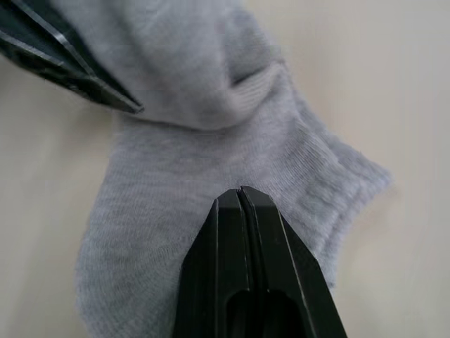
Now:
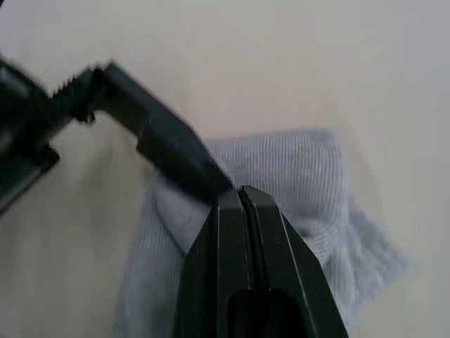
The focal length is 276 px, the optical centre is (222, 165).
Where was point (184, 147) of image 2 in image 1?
moved
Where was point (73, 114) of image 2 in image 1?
moved
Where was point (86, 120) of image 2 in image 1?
moved
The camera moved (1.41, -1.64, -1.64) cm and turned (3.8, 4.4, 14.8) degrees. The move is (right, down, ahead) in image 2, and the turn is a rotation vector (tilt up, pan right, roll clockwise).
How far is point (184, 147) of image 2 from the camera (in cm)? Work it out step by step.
In image 1: it moved, so can't triangulate
Estimated depth ≈ 10.8 cm
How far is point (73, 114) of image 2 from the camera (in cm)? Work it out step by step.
In image 1: it moved, so can't triangulate
Estimated depth ≈ 11.5 cm
